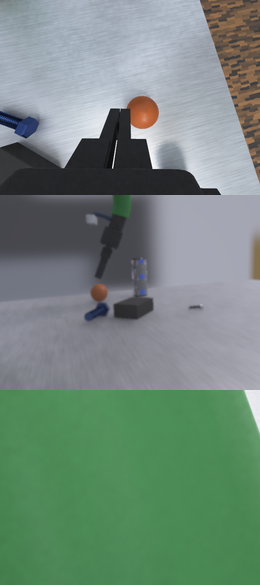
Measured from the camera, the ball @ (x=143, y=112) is 18.2 cm away.
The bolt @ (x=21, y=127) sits 19.5 cm from the camera.
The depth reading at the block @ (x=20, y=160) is 18.9 cm.
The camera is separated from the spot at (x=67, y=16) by 25.2 cm.
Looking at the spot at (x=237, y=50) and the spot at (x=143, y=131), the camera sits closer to the spot at (x=143, y=131).
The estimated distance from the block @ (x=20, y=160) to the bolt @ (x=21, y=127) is 5.1 cm.
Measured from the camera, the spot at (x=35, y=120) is 21.2 cm away.
